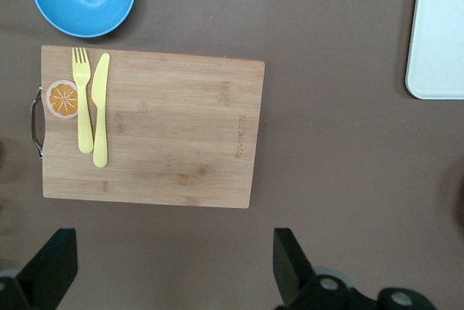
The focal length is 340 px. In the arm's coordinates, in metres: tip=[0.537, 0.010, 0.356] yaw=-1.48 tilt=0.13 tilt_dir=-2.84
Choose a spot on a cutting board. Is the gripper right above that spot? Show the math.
Cutting board: at (183, 111)
Going straight down, the gripper lands at: (183, 100)
Offset right in the image ≈ -0.001 m
Offset up in the image ≈ -0.018 m
Image right, in the arm's axes = (cos(yaw), sin(yaw)) = (cos(-1.48), sin(-1.48)) = (0.091, -0.996)
Image up, in the arm's axes = (-sin(yaw), cos(yaw)) = (0.996, 0.091)
Move = offset right × image right + offset up × image up = -0.001 × (0.091, -0.996) + (-0.018) × (0.996, 0.091) = (-0.018, -0.001) m
Goal = tip + move = (0.537, 0.010) + (-0.018, -0.001) = (0.519, 0.009) m
Length of the move = √((-0.018)² + (-0.001)²) = 0.018 m
Lined up (within 0.02 m)? 0.018 < 0.02, so yes
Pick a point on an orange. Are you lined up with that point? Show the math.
Orange: at (62, 91)
Going straight down, the gripper lands at: (183, 100)
Offset right in the image ≈ -0.176 m
Offset up in the image ≈ 0.018 m
Image right, in the arm's axes = (cos(yaw), sin(yaw)) = (cos(-1.48), sin(-1.48)) = (0.091, -0.996)
Image up, in the arm's axes = (-sin(yaw), cos(yaw)) = (0.996, 0.091)
Move = offset right × image right + offset up × image up = -0.176 × (0.091, -0.996) + 0.018 × (0.996, 0.091) = (0.002, 0.177) m
Goal = tip + move = (0.537, 0.010) + (0.002, 0.177) = (0.539, 0.187) m
Length of the move = √(0.002² + 0.177²) = 0.177 m
Lined up (within 0.02 m)? 0.177 ≥ 0.02, so no
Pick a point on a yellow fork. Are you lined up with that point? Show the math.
Yellow fork: at (82, 66)
Going straight down, the gripper lands at: (183, 100)
Offset right in the image ≈ -0.145 m
Offset up in the image ≈ 0.053 m
Image right, in the arm's axes = (cos(yaw), sin(yaw)) = (cos(-1.48), sin(-1.48)) = (0.091, -0.996)
Image up, in the arm's axes = (-sin(yaw), cos(yaw)) = (0.996, 0.091)
Move = offset right × image right + offset up × image up = -0.145 × (0.091, -0.996) + 0.053 × (0.996, 0.091) = (0.040, 0.149) m
Goal = tip + move = (0.537, 0.010) + (0.040, 0.149) = (0.577, 0.159) m
Length of the move = √(0.040² + 0.149²) = 0.154 m
Lined up (within 0.02 m)? 0.154 ≥ 0.02, so no
